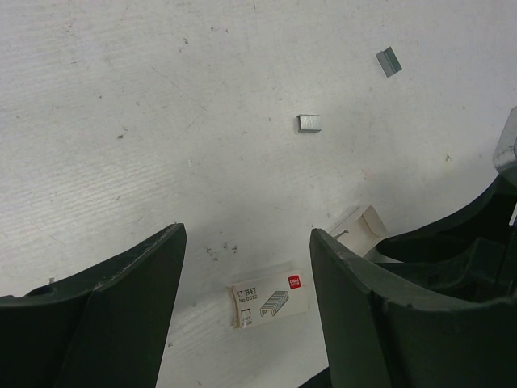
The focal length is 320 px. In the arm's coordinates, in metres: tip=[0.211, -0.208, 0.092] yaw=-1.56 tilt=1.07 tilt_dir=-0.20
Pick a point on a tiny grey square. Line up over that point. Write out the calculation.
Tiny grey square: at (309, 121)
Spot straight below the gripper: (211, 237)
Error right in the image ~ 0.074 m
Error up in the image ~ 0.091 m
Image right, in the arm's axes = (cos(yaw), sin(yaw)) = (cos(-1.56), sin(-1.56)) = (0.011, -1.000)
Image up, in the arm's axes = (-sin(yaw), cos(yaw)) = (1.000, 0.011)
Move = error right * image right + error up * image up = 0.074 * (0.011, -1.000) + 0.091 * (1.000, 0.011) = (0.092, -0.073) m
Target = tip + move = (0.211, -0.208) + (0.092, -0.073) = (0.303, -0.281) m
Length of the move = sqrt(0.092**2 + (-0.073)**2) = 0.117 m
Lined up to begin with (within 0.02 m)? 0.117 >= 0.02, so no
